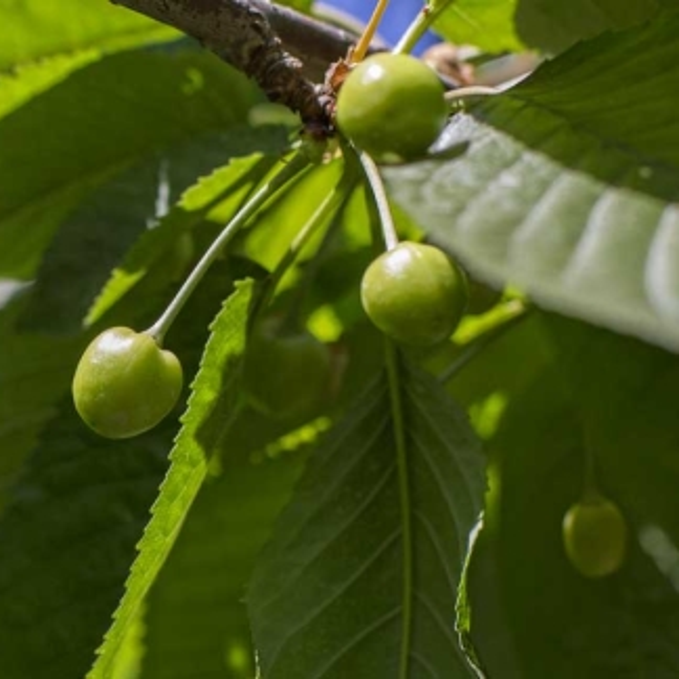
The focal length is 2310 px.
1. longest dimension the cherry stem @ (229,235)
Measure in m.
0.033
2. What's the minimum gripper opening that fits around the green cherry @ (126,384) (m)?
0.013
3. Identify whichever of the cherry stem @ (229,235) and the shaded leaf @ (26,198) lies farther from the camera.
shaded leaf
